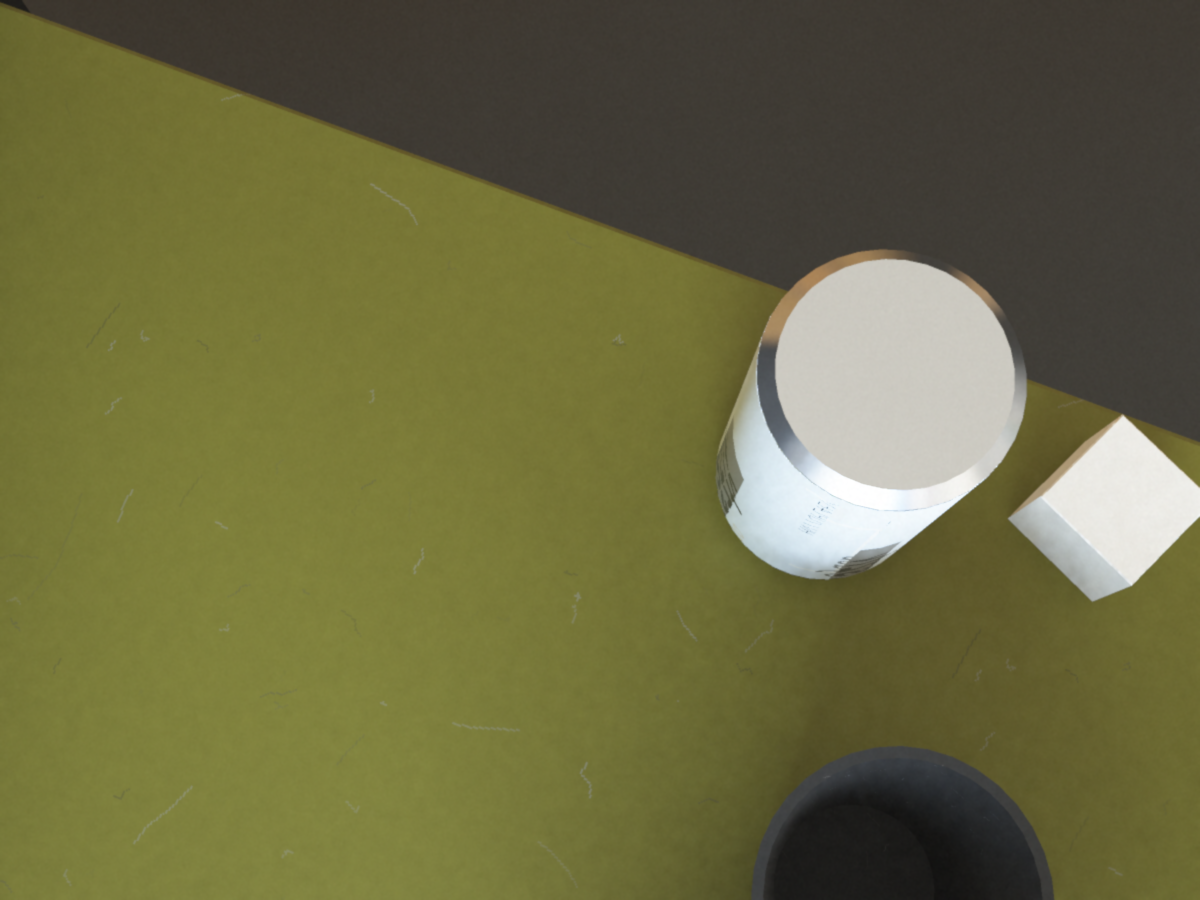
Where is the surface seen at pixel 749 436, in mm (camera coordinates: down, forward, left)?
(-4, 406, -39)

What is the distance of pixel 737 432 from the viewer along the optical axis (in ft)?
1.400

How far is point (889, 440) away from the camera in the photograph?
374 millimetres

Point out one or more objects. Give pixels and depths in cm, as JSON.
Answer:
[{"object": "block", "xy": [1109, 510], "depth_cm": 45.9}]

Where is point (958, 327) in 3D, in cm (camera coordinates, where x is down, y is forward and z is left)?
(-3.0, 38.1, -8.7)

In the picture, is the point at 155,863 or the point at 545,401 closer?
the point at 155,863

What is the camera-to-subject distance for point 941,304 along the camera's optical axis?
15.04 inches

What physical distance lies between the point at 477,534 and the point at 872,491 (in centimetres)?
15.8

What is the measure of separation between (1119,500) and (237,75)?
100.9 centimetres

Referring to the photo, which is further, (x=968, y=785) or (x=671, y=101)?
(x=671, y=101)

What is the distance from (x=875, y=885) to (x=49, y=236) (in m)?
0.331

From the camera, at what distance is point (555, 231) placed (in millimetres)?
514

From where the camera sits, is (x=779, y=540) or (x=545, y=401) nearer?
(x=779, y=540)

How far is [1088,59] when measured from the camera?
4.316 ft

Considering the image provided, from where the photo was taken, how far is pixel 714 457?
1.633ft

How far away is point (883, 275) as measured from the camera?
0.383 m

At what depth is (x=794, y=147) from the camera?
1.293m

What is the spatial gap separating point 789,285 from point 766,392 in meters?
0.903
